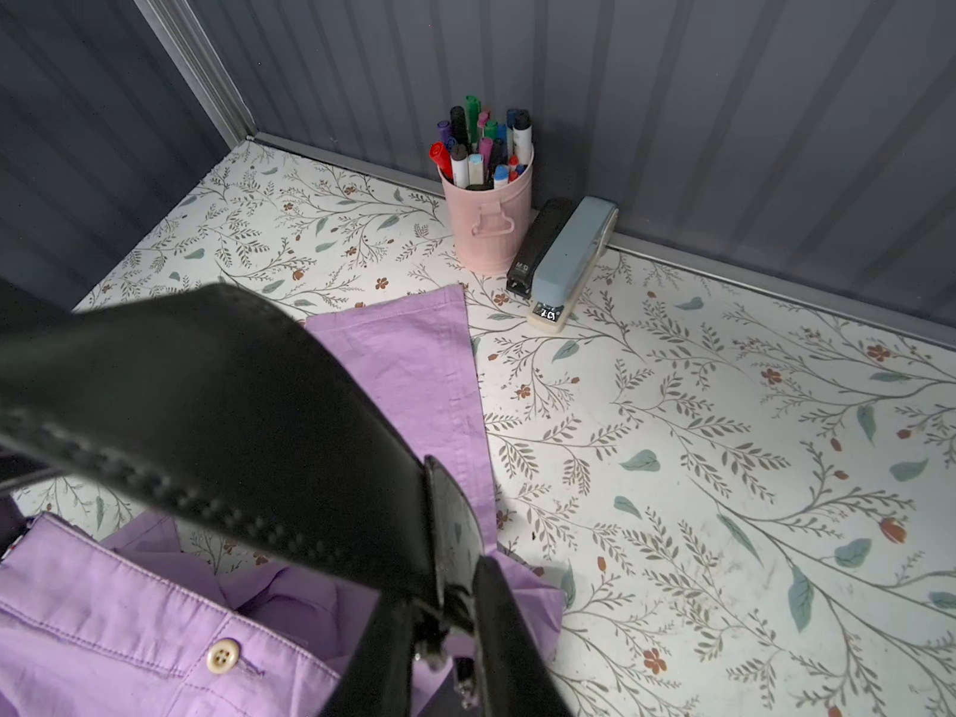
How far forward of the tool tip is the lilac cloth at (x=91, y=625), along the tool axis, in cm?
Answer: 6.1 centimetres
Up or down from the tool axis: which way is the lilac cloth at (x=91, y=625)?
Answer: down
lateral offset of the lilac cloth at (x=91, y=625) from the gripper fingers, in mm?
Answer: left 184 millimetres
